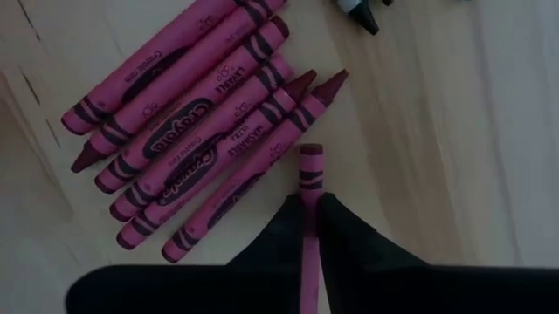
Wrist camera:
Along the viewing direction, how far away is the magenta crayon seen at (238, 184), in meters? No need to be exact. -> 0.10 meters
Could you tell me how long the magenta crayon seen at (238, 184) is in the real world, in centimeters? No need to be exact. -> 9 centimeters
